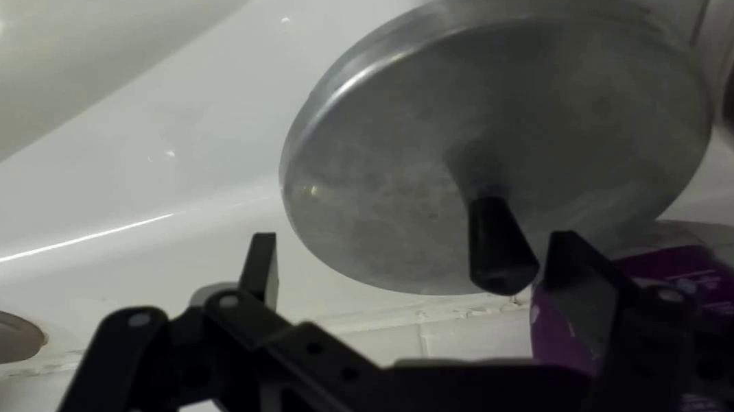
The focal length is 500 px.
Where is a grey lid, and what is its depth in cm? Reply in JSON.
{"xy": [482, 123], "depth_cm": 16.1}
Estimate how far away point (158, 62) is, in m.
0.32
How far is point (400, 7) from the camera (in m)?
0.16
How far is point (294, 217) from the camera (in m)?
0.20
